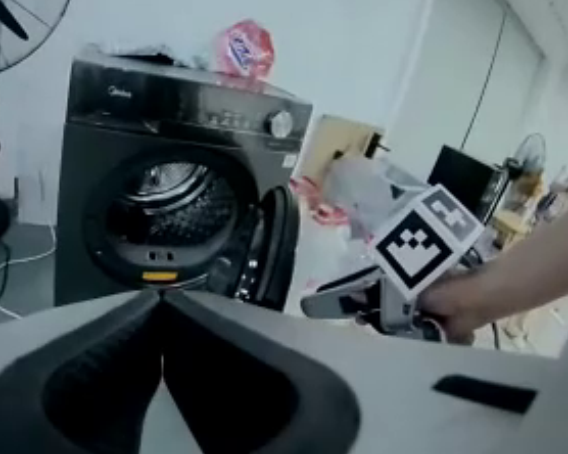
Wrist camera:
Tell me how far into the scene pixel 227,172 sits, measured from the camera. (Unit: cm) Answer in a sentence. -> The distance from the camera to pixel 227,172 is 74.5 centimeters.
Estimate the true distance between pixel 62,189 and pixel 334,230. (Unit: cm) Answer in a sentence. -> The direct distance between pixel 62,189 and pixel 334,230 works out to 104.0 centimeters.
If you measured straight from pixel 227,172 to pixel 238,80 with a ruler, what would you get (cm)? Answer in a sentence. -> In the real scene, pixel 227,172 and pixel 238,80 are separated by 27.7 centimeters, point to point.
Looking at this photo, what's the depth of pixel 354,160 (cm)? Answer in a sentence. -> The camera is separated from pixel 354,160 by 193.3 centimeters.
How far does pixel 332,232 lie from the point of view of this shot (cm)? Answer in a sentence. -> Seen from the camera, pixel 332,232 lies at a depth of 134.0 centimeters.
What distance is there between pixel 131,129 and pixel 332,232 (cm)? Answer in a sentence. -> Measured in 3D, the distance from pixel 131,129 to pixel 332,232 is 95.3 centimeters.
